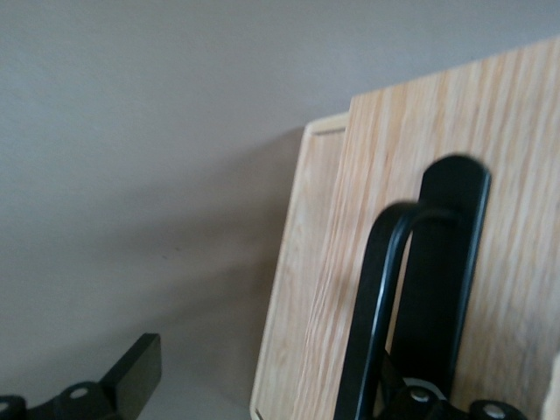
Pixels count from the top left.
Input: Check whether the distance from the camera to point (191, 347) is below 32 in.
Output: yes
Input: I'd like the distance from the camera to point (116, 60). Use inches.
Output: 11.7 in
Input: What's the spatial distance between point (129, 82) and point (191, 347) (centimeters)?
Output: 26.8 cm
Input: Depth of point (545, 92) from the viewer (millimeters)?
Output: 123 mm
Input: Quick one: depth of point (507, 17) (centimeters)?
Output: 51.0 cm
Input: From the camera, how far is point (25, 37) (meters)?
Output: 0.268 m
